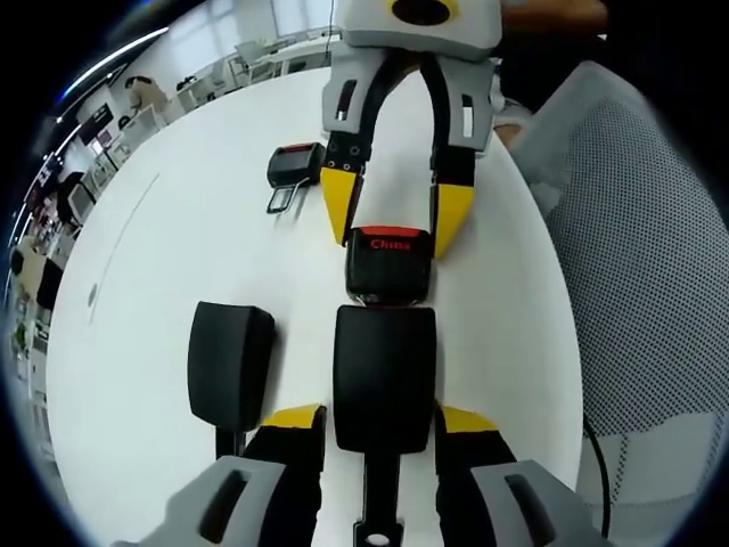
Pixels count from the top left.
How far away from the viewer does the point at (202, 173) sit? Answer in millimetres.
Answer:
227 mm
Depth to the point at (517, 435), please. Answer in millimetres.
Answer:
114 mm
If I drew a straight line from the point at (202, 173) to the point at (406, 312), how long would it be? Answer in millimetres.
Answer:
311 mm
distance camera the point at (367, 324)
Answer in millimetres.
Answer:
112 mm
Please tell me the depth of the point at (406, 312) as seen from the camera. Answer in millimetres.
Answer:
114 mm
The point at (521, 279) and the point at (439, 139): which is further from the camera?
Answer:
The point at (521, 279)
